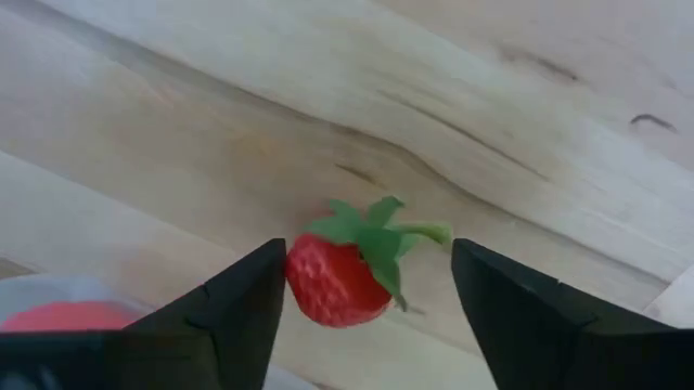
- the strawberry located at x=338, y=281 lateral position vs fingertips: 0.5 inches to the left.
